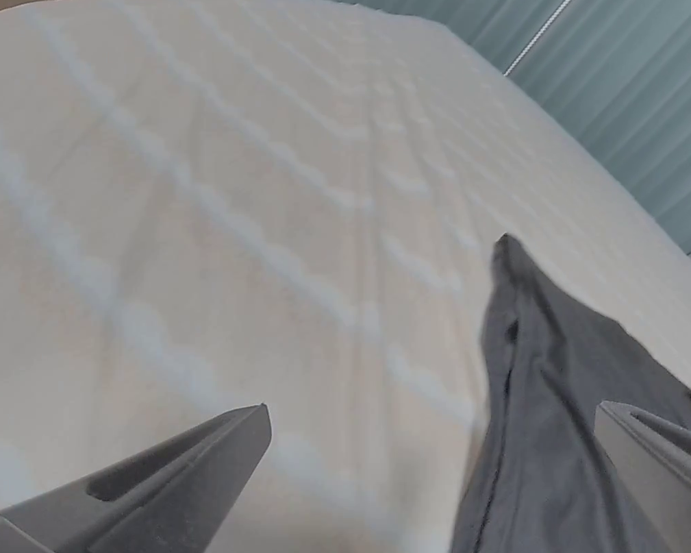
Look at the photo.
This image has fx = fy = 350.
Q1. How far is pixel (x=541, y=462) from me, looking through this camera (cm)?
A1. Roughly 18.5 centimetres from the viewpoint.

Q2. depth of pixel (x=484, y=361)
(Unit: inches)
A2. Roughly 8.7 inches from the viewpoint.

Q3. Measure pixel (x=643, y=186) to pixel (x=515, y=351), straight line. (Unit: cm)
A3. Around 161.7 centimetres, point to point.

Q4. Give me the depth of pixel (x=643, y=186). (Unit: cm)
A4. Roughly 120.5 centimetres.

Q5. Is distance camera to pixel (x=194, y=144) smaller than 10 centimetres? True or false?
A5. False

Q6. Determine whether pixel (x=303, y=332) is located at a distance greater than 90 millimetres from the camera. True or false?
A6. True

